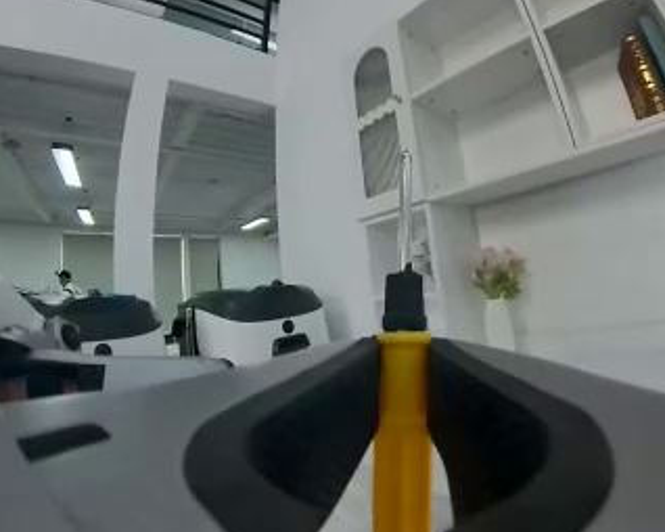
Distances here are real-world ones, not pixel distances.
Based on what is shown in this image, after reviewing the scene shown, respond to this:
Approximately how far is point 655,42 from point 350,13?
4.990 feet

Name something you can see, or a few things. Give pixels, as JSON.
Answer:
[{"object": "screwdriver", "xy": [402, 470]}]

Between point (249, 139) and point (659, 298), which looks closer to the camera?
point (659, 298)

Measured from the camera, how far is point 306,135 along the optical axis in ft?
5.778

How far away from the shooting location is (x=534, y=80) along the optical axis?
2.226ft

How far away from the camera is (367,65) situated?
0.969 m

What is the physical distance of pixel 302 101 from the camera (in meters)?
1.798

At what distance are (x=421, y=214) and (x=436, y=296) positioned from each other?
23.1 centimetres

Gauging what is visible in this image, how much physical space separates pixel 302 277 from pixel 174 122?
1.866m

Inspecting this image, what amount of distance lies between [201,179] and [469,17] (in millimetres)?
3955

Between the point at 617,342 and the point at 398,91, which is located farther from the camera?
the point at 398,91

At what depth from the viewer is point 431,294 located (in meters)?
0.836

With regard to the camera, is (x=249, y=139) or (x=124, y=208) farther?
(x=249, y=139)

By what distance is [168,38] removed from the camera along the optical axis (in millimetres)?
1716

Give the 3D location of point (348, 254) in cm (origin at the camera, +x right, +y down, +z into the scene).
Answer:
(7.2, -5.1, 148.9)

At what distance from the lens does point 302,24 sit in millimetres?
1802

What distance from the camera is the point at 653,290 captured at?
0.539 meters

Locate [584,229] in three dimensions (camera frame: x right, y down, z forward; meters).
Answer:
(0.657, -0.064, 0.665)
